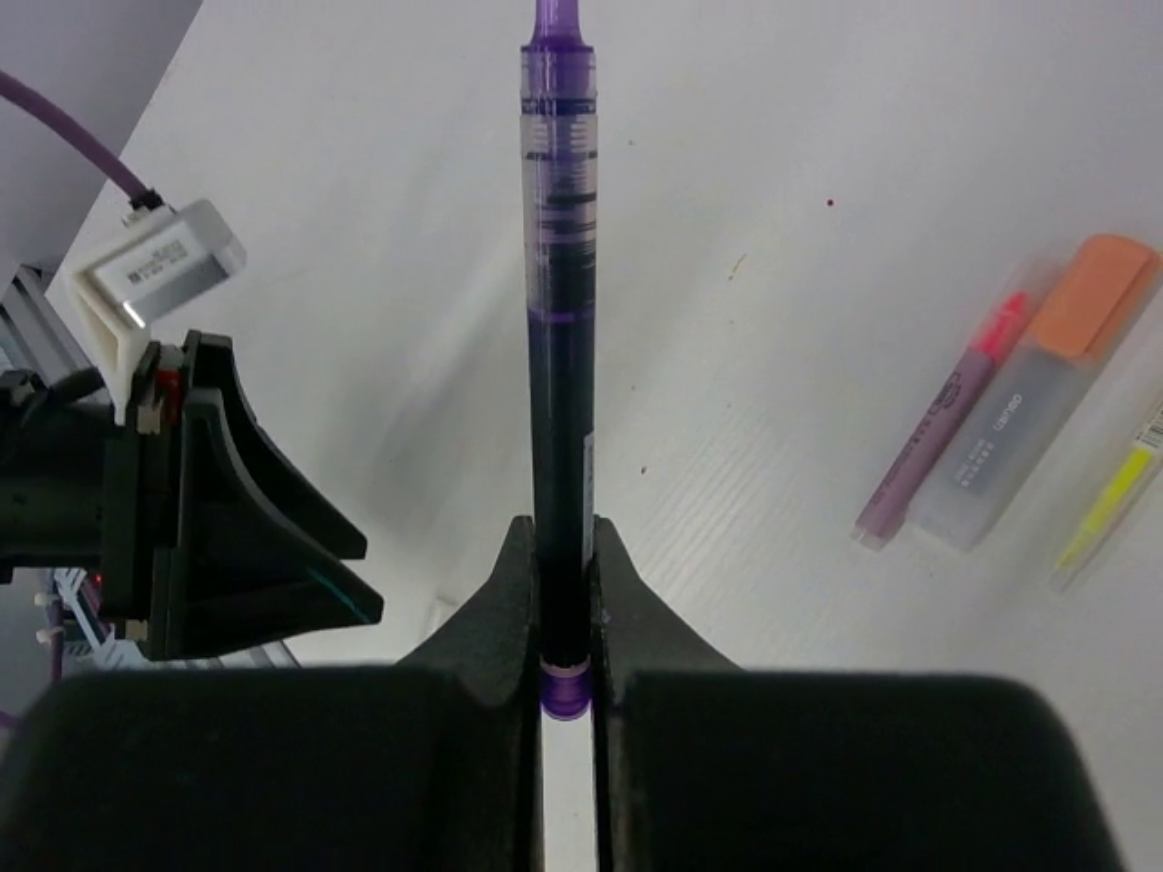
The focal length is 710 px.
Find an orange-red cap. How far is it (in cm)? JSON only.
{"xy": [1113, 271], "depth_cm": 23.0}
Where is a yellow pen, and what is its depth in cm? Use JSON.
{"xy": [1129, 482], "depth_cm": 22.8}
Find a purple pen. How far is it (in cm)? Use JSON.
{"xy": [558, 95], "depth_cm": 8.2}
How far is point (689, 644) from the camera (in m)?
0.09
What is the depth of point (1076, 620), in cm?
23.2
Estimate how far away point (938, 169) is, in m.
0.28
